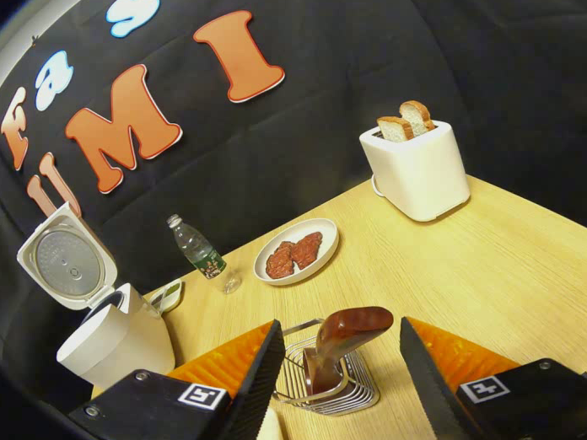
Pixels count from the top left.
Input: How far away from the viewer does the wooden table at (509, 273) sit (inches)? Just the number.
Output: 9.6
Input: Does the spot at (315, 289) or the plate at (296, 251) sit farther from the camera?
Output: plate at (296, 251)
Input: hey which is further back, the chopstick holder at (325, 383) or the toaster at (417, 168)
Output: toaster
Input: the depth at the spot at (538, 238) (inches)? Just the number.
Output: 9.8
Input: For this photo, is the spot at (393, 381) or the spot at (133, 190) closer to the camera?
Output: spot at (393, 381)
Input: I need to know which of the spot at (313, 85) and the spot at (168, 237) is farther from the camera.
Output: spot at (168, 237)
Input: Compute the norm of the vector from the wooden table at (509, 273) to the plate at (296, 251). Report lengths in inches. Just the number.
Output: 15.7
